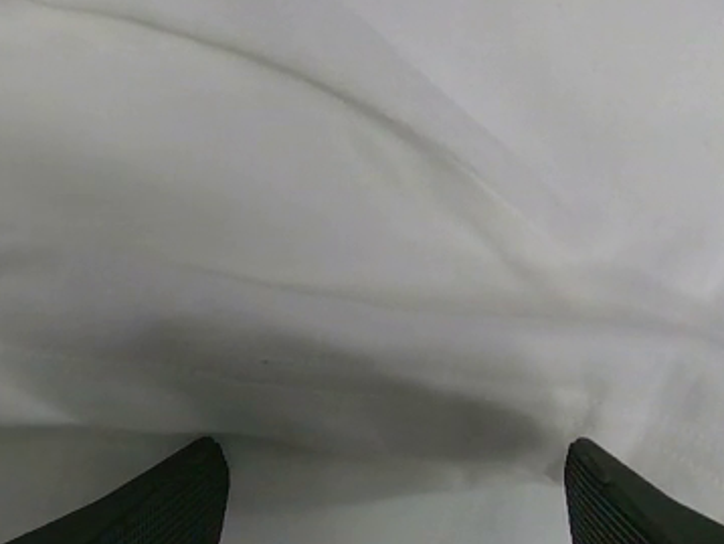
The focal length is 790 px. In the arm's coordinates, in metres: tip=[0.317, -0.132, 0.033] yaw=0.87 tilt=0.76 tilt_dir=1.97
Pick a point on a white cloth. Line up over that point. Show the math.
White cloth: at (403, 180)
Spot straight below the gripper: (378, 451)
Offset right in the picture ≈ 0.006 m
Offset up in the picture ≈ 0.051 m
Picture right, in the arm's axes = (cos(yaw), sin(yaw)) = (cos(0.87), sin(0.87)) = (0.645, 0.764)
Picture up, in the arm's axes = (-sin(yaw), cos(yaw)) = (-0.764, 0.645)
Move = offset right · picture right + offset up · picture up = 0.006 · (0.645, 0.764) + 0.051 · (-0.764, 0.645) = (-0.035, 0.037) m
Target = tip + move = (0.317, -0.132) + (-0.035, 0.037) = (0.282, -0.095) m
Length of the move = √((-0.035)² + 0.037²) = 0.051 m
Lined up already (within 0.02 m)? 0.051 ≥ 0.02, so no
